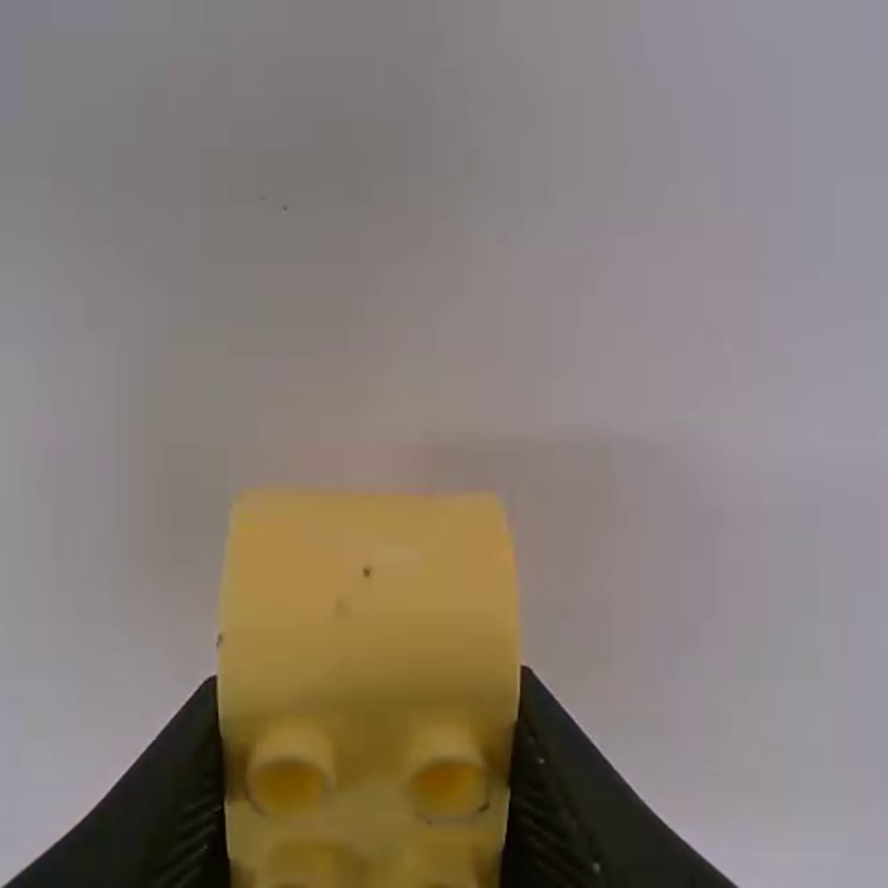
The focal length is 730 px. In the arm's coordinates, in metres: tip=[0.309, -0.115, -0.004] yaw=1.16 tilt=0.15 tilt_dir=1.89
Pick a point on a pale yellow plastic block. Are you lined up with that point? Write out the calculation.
Pale yellow plastic block: at (370, 655)
Where the gripper would land: (367, 713)
Error right in the picture ≈ -0.001 m
Error up in the picture ≈ 0.017 m
Picture right, in the arm's axes = (cos(yaw), sin(yaw)) = (cos(1.16), sin(1.16)) = (0.399, 0.917)
Picture up, in the arm's axes = (-sin(yaw), cos(yaw)) = (-0.917, 0.399)
Move = error right * picture right + error up * picture up = -0.001 * (0.399, 0.917) + 0.017 * (-0.917, 0.399) = (-0.016, 0.006) m
New position = tip + move = (0.309, -0.115) + (-0.016, 0.006) = (0.293, -0.109) m
Distance to move = sqrt((-0.016)^2 + 0.006^2) = 0.017 m
Lined up (within 0.02 m)? 0.017 < 0.02, so yes
